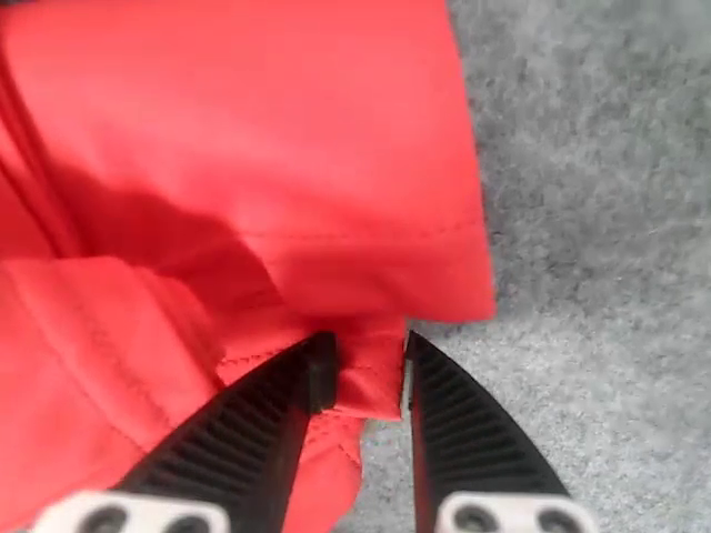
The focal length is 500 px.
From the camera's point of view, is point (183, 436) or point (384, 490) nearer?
point (183, 436)

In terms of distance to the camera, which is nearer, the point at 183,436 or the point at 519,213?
the point at 183,436

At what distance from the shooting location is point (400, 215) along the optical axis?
0.107m

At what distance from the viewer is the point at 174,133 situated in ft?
0.320

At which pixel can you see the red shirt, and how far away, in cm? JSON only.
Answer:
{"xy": [223, 166], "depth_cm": 9.8}

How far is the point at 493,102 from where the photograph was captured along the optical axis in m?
0.101

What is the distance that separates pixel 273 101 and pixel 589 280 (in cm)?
8.2

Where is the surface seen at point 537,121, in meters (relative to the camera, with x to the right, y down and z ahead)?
(0.035, -0.030, 0.103)

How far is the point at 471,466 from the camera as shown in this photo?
0.086m

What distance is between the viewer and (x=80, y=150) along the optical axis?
0.101 metres

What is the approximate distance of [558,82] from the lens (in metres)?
0.099

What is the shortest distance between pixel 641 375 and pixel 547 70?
84 millimetres

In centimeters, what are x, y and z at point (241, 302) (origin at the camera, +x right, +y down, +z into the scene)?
(-3.0, 0.9, 12.3)

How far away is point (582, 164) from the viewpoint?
0.107 metres

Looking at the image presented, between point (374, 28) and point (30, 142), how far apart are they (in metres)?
0.072

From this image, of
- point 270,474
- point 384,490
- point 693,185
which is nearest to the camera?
point 270,474

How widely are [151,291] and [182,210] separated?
1.8cm

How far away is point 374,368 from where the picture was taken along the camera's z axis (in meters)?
0.123
